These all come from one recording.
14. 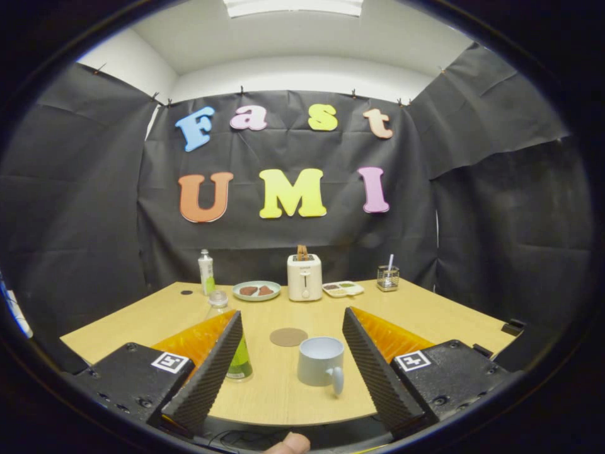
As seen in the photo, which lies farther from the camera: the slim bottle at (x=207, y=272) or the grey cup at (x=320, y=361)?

The slim bottle

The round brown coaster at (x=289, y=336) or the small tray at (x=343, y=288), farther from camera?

The small tray

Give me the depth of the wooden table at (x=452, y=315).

0.408 meters

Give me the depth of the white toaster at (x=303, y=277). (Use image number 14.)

0.705 meters

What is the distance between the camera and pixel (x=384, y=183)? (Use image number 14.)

1.089 meters

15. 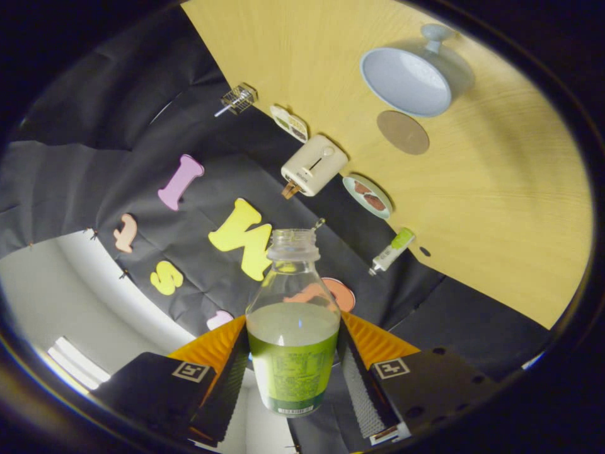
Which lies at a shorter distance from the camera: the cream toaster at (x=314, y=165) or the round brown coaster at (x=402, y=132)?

The round brown coaster

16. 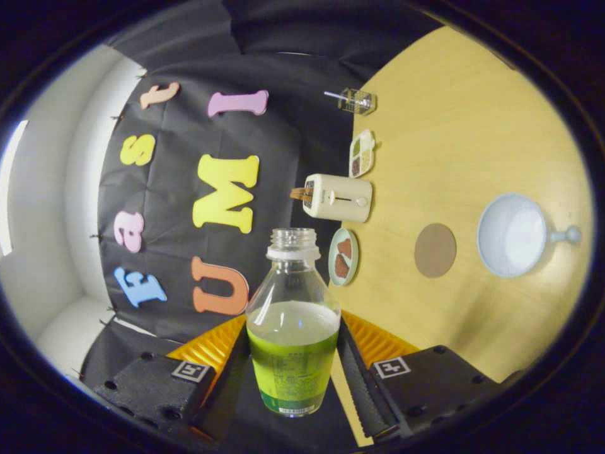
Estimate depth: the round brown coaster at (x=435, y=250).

0.282 meters

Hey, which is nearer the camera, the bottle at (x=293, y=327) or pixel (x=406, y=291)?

The bottle at (x=293, y=327)

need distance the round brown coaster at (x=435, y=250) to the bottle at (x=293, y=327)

0.292 meters

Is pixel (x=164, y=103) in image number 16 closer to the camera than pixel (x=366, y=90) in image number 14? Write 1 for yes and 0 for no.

1

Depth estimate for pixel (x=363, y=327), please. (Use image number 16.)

0.108 meters

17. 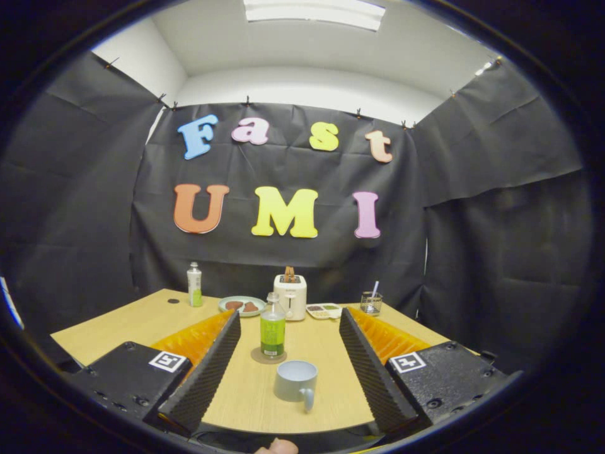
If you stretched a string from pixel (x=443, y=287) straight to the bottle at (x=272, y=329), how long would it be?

1.032 meters

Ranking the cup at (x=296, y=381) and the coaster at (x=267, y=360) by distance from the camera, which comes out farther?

The coaster

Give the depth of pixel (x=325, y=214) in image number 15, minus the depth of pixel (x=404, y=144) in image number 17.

-0.362 meters

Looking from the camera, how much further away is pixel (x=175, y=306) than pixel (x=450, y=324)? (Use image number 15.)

0.378 meters

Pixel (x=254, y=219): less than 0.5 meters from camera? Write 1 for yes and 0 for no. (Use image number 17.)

0

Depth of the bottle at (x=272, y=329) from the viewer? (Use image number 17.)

0.418 meters

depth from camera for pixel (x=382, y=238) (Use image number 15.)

0.886 meters

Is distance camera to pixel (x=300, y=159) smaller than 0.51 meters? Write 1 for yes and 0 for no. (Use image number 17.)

0

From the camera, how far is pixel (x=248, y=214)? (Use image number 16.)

0.823 meters

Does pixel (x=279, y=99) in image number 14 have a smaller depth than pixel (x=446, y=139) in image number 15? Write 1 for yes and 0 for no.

0

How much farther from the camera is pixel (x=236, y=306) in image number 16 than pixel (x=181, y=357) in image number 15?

0.816 meters

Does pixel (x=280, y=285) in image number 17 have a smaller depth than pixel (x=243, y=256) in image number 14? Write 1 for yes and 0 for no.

1

